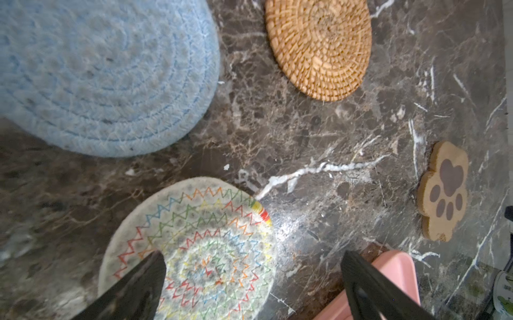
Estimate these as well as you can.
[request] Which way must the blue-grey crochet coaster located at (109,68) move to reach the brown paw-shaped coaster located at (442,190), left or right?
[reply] Right.
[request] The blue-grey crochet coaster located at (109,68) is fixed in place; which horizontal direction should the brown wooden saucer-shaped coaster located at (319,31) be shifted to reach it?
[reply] Left.
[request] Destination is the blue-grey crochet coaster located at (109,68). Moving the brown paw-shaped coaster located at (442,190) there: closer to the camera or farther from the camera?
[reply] Closer.
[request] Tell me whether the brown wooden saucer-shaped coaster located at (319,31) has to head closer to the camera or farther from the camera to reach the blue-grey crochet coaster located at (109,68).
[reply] Closer.
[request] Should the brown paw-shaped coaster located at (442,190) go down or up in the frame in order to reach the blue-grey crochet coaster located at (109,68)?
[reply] Up.
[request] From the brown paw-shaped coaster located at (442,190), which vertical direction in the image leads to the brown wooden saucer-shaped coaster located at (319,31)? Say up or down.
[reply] Up.
